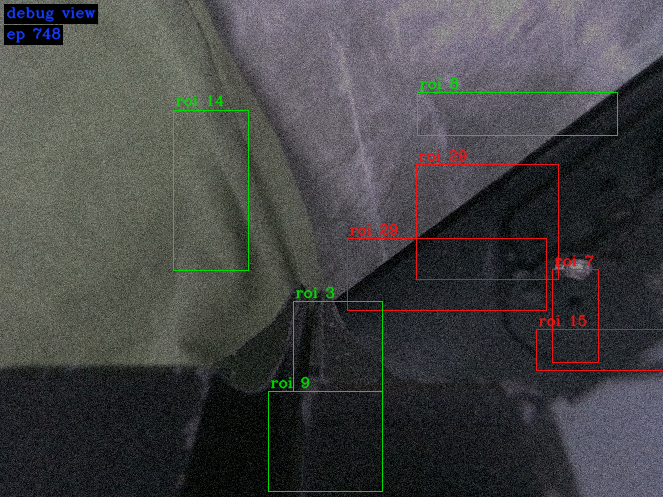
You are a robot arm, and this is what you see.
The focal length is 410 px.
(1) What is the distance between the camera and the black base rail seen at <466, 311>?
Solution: 194 mm.
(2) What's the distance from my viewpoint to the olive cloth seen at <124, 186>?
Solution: 161 mm.
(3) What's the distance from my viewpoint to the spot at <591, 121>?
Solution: 183 mm.
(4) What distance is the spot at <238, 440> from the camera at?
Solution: 47 mm.
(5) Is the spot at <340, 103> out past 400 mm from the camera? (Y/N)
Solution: N.
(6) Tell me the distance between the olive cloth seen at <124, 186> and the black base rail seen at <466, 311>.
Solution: 161 mm.
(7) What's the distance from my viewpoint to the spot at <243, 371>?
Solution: 76 mm.
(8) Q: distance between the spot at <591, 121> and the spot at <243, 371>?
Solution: 191 mm.
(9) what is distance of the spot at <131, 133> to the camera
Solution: 157 mm.
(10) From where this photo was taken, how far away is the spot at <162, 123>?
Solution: 158 mm.
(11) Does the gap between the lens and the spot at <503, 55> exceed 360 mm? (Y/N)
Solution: N.
